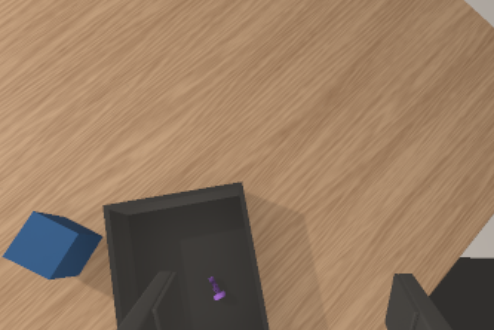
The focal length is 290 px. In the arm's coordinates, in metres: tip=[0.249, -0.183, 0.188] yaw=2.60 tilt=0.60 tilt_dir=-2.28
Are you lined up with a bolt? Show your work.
Bolt: at (215, 289)
Spot straight below the gripper: (263, 267)
Offset right in the image ≈ -0.047 m
Offset up in the image ≈ -0.021 m
Image right, in the arm's axes = (cos(yaw), sin(yaw)) = (cos(2.60), sin(2.60)) = (-0.857, 0.516)
Image up, in the arm's axes = (-sin(yaw), cos(yaw)) = (-0.516, -0.857)
Move = offset right × image right + offset up × image up = -0.047 × (-0.857, 0.516) + (-0.021) × (-0.516, -0.857) = (0.051, -0.006) m
Target = tip + move = (0.249, -0.183) + (0.051, -0.006) = (0.300, -0.189) m
Distance to move = √(0.051² + (-0.006)²) = 0.051 m
Lined up (within 0.02 m)? 0.051 ≥ 0.02, so no
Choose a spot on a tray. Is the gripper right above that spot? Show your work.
Tray: at (198, 259)
Spot straight below the gripper: (263, 267)
Offset right in the image ≈ -0.067 m
Offset up in the image ≈ 0.007 m
Image right, in the arm's axes = (cos(yaw), sin(yaw)) = (cos(2.60), sin(2.60)) = (-0.857, 0.516)
Image up, in the arm's axes = (-sin(yaw), cos(yaw)) = (-0.516, -0.857)
Move = offset right × image right + offset up × image up = -0.067 × (-0.857, 0.516) + 0.007 × (-0.516, -0.857) = (0.054, -0.041) m
Target = tip + move = (0.249, -0.183) + (0.054, -0.041) = (0.303, -0.224) m
Distance to move = √(0.054² + (-0.041)²) = 0.068 m
Lined up (within 0.02 m)? 0.068 ≥ 0.02, so no
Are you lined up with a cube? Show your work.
Cube: at (52, 246)
Spot straight below the gripper: (263, 267)
Offset right in the image ≈ -0.183 m
Offset up in the image ≈ 0.019 m
Image right, in the arm's axes = (cos(yaw), sin(yaw)) = (cos(2.60), sin(2.60)) = (-0.857, 0.516)
Image up, in the arm's axes = (-sin(yaw), cos(yaw)) = (-0.516, -0.857)
Move = offset right × image right + offset up × image up = -0.183 × (-0.857, 0.516) + 0.019 × (-0.516, -0.857) = (0.147, -0.111) m
Target = tip + move = (0.249, -0.183) + (0.147, -0.111) = (0.396, -0.294) m
Distance to move = √(0.147² + (-0.111)²) = 0.184 m
Lined up (within 0.02 m)? 0.184 ≥ 0.02, so no
